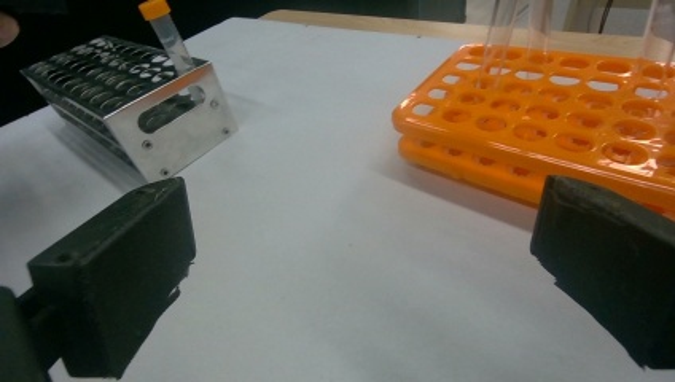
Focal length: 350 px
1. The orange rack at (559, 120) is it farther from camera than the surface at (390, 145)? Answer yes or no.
No
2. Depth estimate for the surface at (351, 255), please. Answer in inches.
8.6
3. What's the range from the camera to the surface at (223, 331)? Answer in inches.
7.7
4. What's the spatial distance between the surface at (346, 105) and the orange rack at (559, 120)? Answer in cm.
19.7
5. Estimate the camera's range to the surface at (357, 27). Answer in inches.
21.9
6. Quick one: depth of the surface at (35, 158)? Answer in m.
0.388
